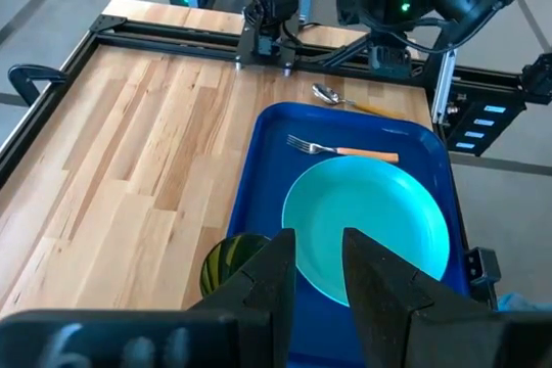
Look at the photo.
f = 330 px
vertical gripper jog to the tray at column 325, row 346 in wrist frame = down by 293 millimeters
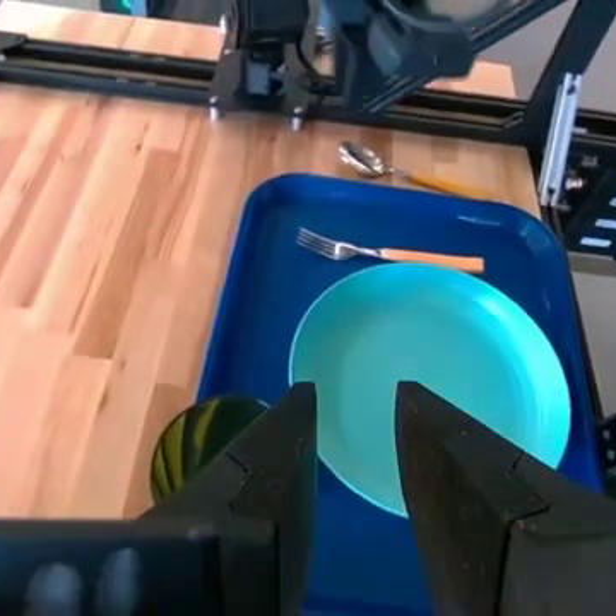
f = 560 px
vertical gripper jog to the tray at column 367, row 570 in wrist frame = down by 289 millimeters
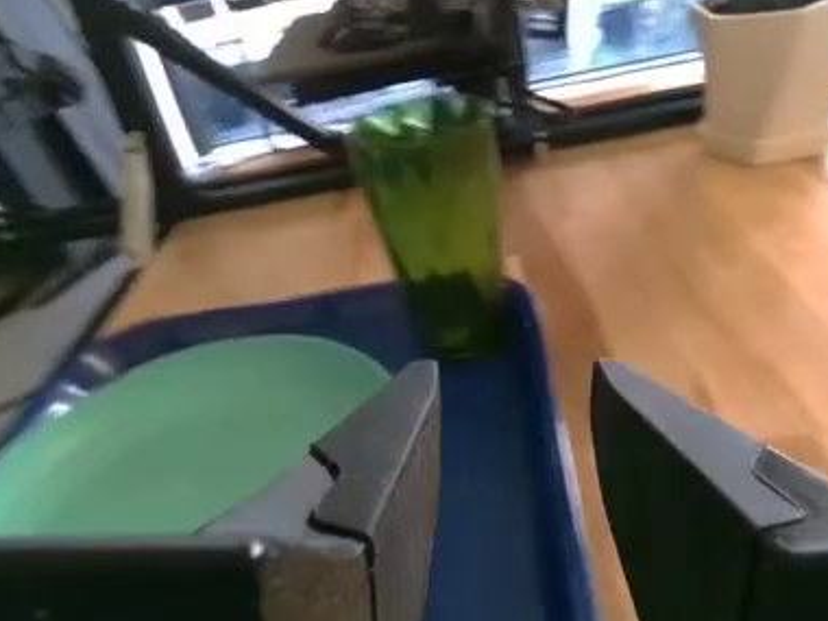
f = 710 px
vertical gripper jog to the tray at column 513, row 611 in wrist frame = down by 192 millimeters
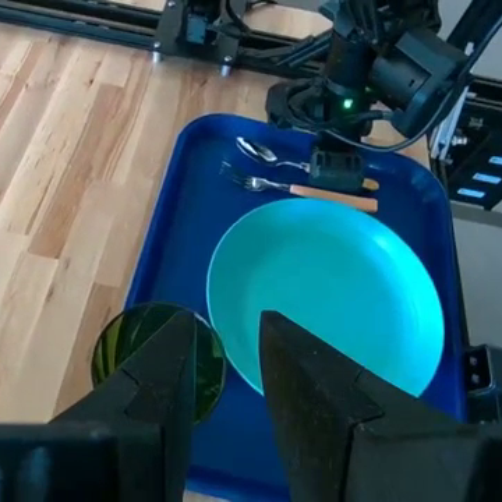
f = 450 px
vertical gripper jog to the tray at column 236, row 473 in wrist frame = down by 281 millimeters
